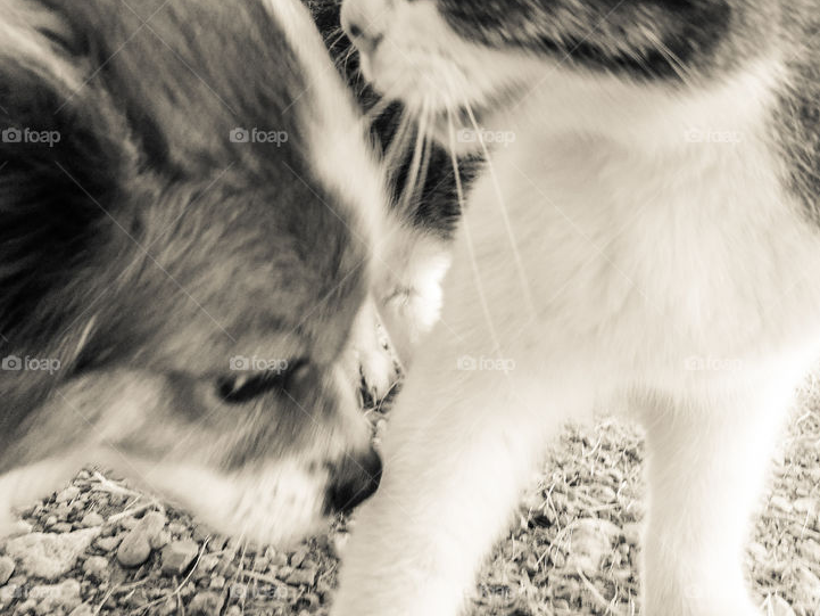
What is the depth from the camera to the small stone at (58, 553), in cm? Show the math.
Edges: (7, 541), (99, 533)
Real size across the view ≈ 2.5 cm
Size in pixels = √((99 − 7)² + (541 − 533)²) = 92 px
Focal length ≈ 1090 px
Depth = focal length × real size / size in pixels = 1090 × 2.5 / 92 = 29.6 cm
